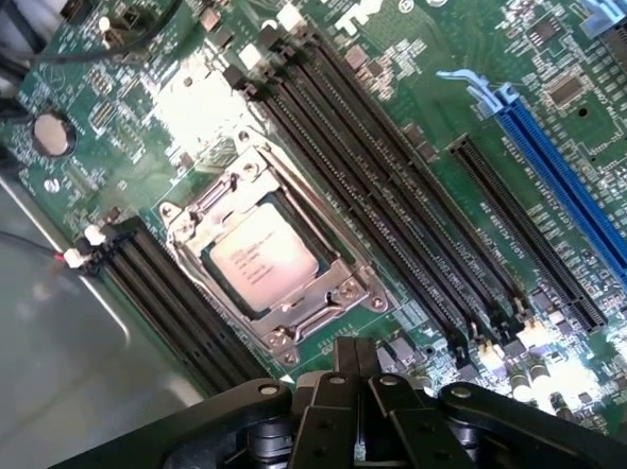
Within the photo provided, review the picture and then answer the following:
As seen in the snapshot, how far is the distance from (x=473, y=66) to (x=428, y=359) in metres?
0.126

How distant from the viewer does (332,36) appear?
0.541 ft

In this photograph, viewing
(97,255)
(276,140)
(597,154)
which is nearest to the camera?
(597,154)

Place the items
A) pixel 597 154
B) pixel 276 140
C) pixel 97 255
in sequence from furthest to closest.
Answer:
pixel 97 255 > pixel 276 140 > pixel 597 154

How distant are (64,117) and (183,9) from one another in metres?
0.084

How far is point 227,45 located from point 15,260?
0.147m

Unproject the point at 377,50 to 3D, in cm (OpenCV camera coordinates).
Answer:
(2.5, -7.2, 16.2)

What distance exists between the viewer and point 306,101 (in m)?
0.171

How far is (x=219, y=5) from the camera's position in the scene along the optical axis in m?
0.174

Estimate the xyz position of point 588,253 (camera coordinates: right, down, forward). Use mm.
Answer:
(108, 7, 161)

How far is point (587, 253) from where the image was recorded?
0.527ft

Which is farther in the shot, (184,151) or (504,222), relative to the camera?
(184,151)

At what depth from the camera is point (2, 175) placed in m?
0.223

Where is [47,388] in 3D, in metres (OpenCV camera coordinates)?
(-0.117, 0.068, 0.183)

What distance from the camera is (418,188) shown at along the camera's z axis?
16.9 centimetres

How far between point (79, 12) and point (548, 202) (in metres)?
0.217

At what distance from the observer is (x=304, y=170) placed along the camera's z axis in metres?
0.182

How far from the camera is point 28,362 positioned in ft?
0.601

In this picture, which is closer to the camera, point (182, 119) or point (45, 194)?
point (182, 119)

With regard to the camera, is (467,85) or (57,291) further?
(57,291)

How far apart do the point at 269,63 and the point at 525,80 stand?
0.095 meters

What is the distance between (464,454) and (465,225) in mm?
105

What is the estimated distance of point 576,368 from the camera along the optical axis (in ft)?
0.571
